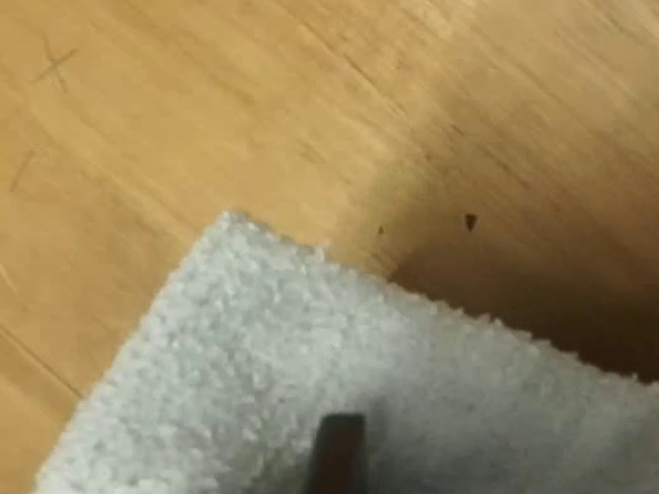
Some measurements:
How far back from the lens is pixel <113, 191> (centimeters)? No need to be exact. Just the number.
31
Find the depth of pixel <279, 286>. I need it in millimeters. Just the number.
186
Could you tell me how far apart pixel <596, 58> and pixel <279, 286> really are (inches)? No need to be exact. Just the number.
5
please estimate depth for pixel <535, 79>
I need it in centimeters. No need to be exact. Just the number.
25
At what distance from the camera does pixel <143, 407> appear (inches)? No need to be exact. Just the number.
7
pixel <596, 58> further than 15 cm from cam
yes
